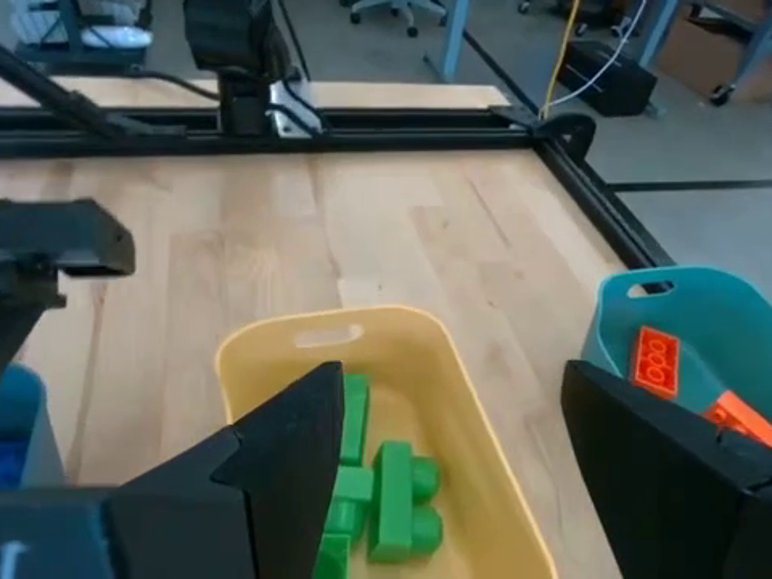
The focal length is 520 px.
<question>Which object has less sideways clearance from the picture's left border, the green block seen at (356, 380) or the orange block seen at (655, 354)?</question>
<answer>The green block</answer>
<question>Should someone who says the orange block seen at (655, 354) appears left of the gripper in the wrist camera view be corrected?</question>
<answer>Yes</answer>
